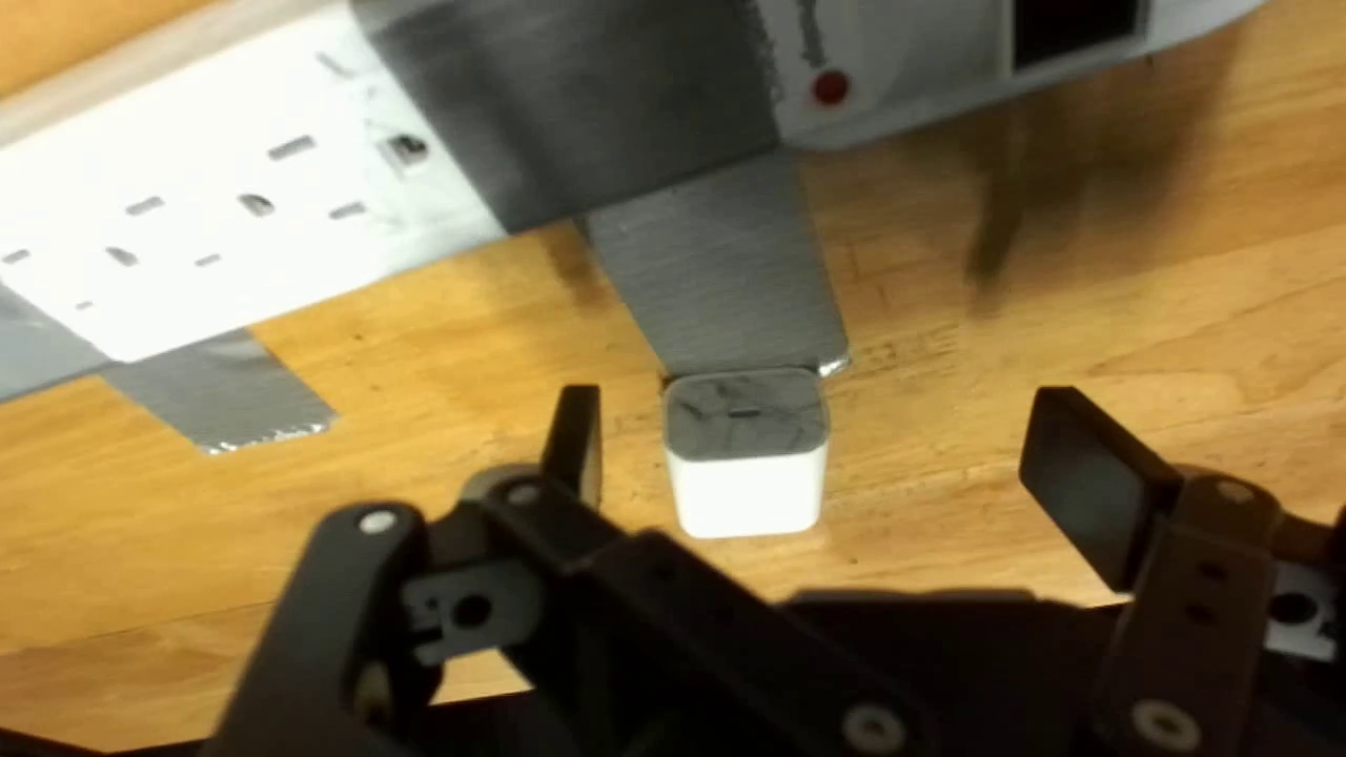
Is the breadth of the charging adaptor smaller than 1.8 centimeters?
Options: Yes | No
No
